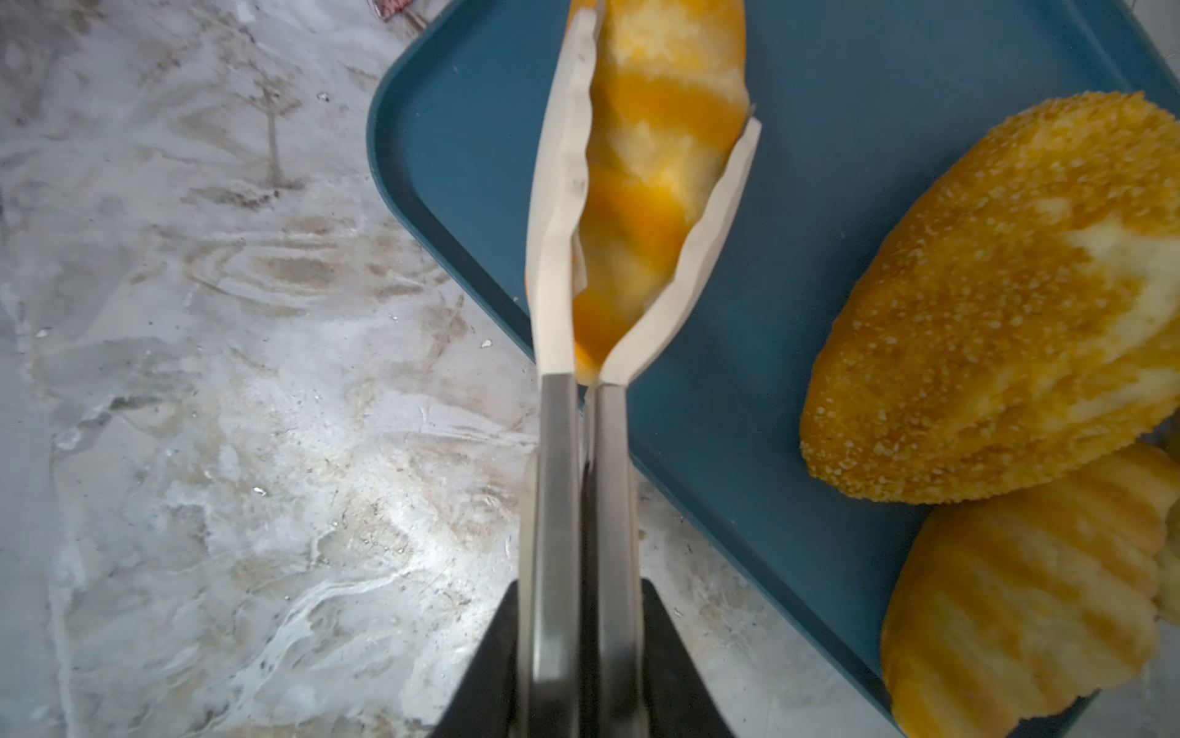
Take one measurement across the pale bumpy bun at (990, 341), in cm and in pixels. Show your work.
Actual size ≈ 12.3 cm
Opposite edges: (990, 131), (990, 495)
Apparent size = 495 − 131 = 364 px
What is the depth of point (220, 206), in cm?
15.2
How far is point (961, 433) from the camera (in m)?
0.13
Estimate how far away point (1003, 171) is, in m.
0.14
